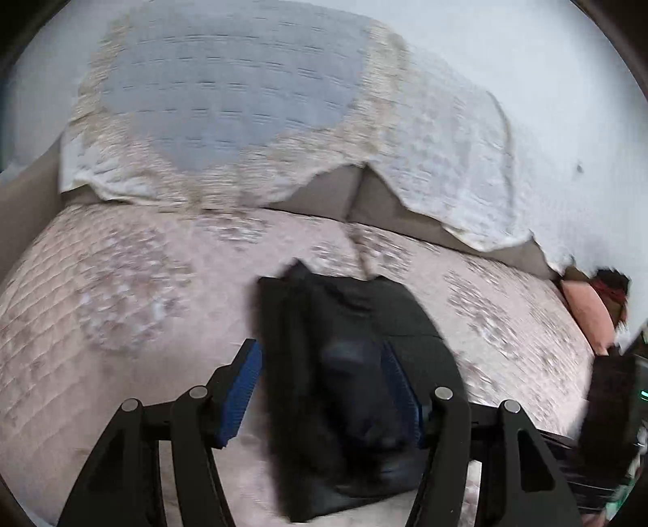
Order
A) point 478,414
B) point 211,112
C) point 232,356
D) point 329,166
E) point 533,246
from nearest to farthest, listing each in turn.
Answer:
point 478,414 → point 232,356 → point 211,112 → point 329,166 → point 533,246

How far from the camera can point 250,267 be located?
13.65 inches

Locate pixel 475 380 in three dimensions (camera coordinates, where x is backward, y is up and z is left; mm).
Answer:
(-300, -165, -236)

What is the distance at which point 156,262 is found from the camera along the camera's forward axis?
288 mm

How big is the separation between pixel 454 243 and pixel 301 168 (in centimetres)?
46.3

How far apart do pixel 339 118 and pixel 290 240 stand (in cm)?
25.4

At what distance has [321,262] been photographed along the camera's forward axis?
0.42 meters

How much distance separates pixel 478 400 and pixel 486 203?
1.765 ft

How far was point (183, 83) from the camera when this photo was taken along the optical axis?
0.30 metres

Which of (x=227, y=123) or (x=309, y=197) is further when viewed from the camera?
(x=309, y=197)

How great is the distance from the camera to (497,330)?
425mm

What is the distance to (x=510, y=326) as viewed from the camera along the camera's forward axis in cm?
44.8

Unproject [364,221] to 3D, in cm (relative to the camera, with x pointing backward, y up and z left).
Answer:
(-57.7, 12.2, -10.2)

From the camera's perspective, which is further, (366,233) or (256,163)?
(366,233)

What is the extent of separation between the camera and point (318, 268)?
0.41m

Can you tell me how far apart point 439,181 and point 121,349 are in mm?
660

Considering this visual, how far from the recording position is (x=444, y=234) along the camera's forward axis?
60.2 centimetres

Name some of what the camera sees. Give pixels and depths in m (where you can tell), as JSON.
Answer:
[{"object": "taupe backrest", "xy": [336, 195], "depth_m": 0.512}, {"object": "sofa seat", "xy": [122, 324], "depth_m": 0.205}, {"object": "blue-and-cream lace throw", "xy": [227, 89]}, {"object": "white lace throw", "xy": [454, 162]}]
